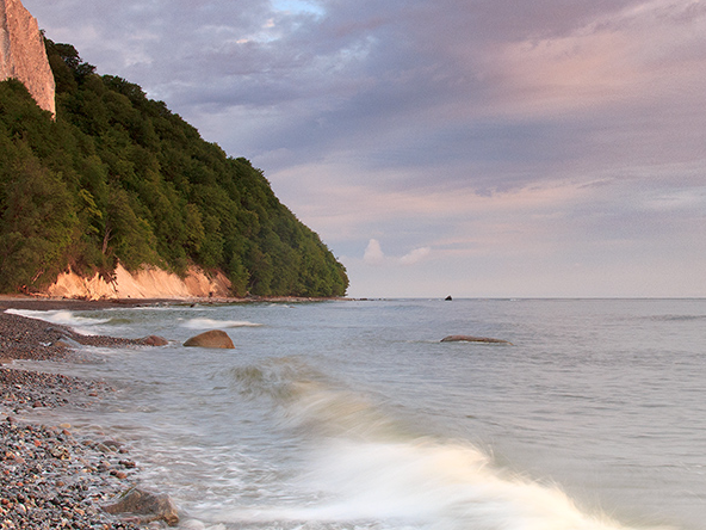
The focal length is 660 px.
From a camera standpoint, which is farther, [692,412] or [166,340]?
[166,340]

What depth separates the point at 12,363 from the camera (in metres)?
14.5

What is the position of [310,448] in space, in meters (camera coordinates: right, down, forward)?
(-0.56, 2.51, 9.32)

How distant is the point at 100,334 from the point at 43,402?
1452cm

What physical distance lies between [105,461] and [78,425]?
206 cm

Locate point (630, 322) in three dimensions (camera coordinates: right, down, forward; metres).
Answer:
(22.78, 4.71, 53.38)

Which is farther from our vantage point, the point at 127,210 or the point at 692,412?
the point at 127,210

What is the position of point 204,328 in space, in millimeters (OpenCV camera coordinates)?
(-7362, 3145, 33844)

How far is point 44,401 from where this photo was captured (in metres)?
10.7

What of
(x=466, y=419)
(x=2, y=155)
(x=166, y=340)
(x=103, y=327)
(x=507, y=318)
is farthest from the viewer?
(x=507, y=318)

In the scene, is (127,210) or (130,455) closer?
(130,455)

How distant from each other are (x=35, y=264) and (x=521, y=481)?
153 ft

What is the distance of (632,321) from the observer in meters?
55.8

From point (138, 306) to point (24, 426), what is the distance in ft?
158

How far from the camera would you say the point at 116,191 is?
6557 centimetres

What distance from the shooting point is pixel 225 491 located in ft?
22.2

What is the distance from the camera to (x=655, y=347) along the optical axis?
28.1 meters

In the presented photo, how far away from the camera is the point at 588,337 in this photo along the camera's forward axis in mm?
35111

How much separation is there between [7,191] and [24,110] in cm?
1315

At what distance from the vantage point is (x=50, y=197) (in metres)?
48.6

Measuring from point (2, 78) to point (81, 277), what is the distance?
21.0 m

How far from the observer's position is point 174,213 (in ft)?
261

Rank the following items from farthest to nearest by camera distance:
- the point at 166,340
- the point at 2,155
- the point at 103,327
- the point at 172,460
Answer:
the point at 2,155
the point at 103,327
the point at 166,340
the point at 172,460
